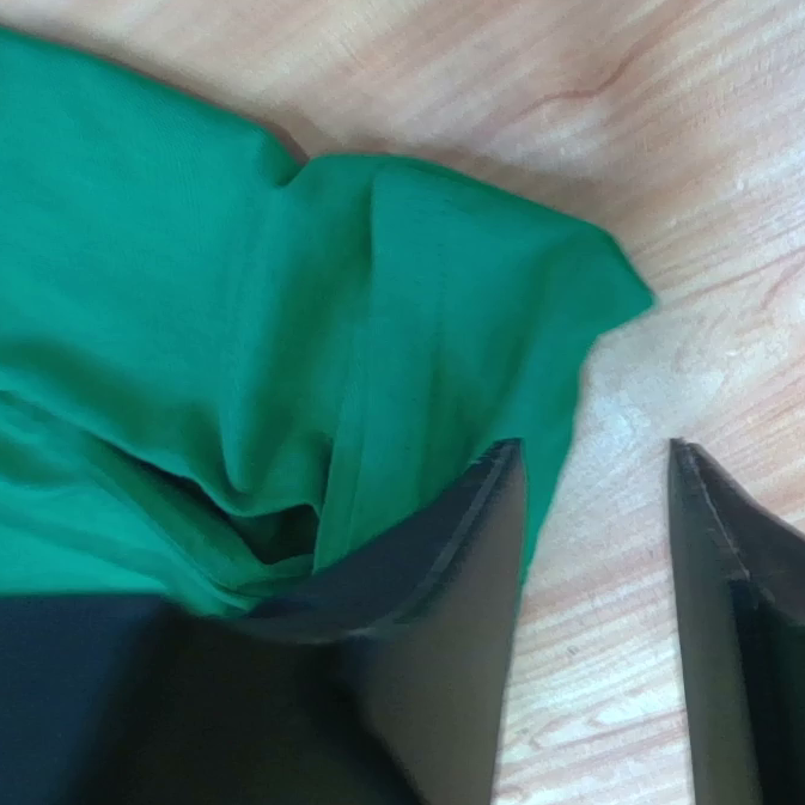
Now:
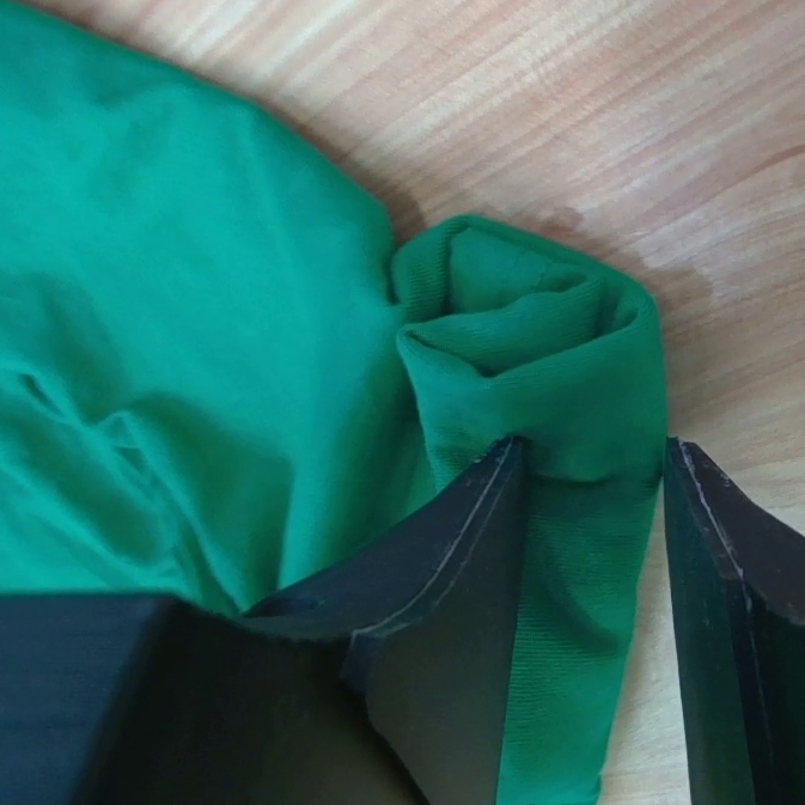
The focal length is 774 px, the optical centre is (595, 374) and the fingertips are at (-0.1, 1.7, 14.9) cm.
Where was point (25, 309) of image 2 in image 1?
out of view
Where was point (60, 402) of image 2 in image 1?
out of view
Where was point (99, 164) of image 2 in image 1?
out of view
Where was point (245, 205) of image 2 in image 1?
[98, 146]
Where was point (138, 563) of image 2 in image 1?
[39, 488]
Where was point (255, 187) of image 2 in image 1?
[107, 129]
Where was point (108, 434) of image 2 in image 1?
out of view
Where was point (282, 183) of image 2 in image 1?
[142, 124]
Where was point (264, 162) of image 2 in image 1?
[117, 106]
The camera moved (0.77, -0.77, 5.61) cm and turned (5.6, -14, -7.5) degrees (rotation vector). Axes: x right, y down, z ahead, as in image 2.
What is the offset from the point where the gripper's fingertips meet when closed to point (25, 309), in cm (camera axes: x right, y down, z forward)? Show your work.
Same point in image 1: out of view, so can't triangulate
Depth by eye ≈ 20.9 cm
Right of the camera ≈ -15.6 cm
Down from the camera ≈ -1.8 cm
Offset = (right, down, depth) - fingertips = (-15.6, -1.8, 20.9) - (-0.1, 1.7, 14.9) = (-15.5, -3.5, 6.0) cm
Is that point where the fingertips would close? no
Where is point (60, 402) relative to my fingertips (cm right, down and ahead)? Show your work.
Same point in image 1: out of view, so can't triangulate
Depth by eye ≈ 20.9 cm
Right of the camera ≈ -14.6 cm
Down from the camera ≈ 0.8 cm
Offset = (right, down, depth) - fingertips = (-14.6, 0.8, 20.9) - (-0.1, 1.7, 14.9) = (-14.5, -0.9, 6.0) cm
Is that point where the fingertips would close? no
